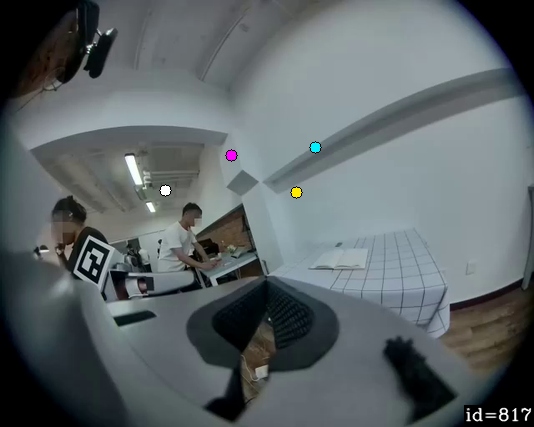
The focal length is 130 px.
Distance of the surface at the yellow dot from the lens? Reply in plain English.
1145 millimetres.

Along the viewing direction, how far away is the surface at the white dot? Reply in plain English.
The surface at the white dot sits about 3483 millimetres away.

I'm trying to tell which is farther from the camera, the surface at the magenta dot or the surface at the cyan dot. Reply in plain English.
Probably the surface at the magenta dot.

